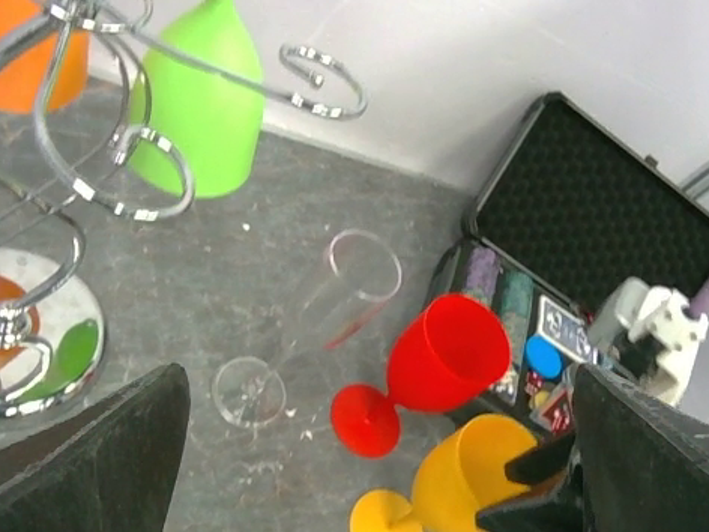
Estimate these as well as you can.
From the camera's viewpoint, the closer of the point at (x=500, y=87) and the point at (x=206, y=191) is the point at (x=206, y=191).
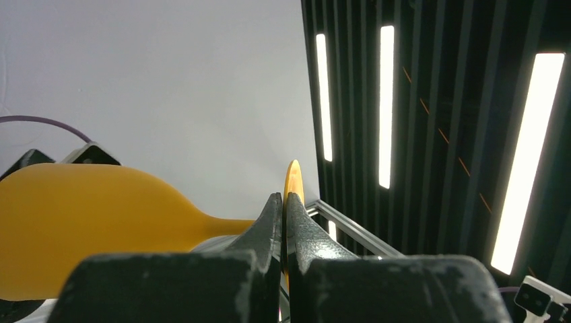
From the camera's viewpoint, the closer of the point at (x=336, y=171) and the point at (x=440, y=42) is the point at (x=440, y=42).
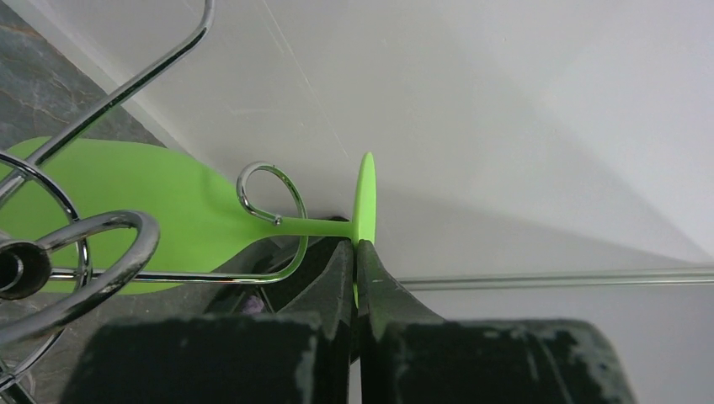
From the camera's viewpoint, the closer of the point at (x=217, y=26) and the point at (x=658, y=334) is the point at (x=217, y=26).
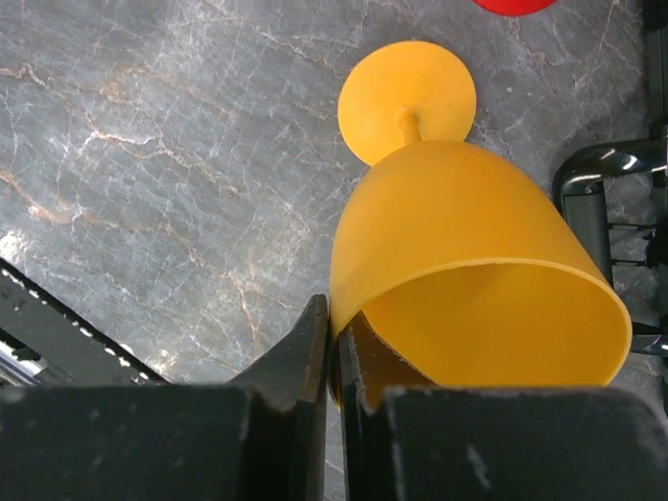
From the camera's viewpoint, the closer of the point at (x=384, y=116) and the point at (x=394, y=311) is the point at (x=394, y=311).
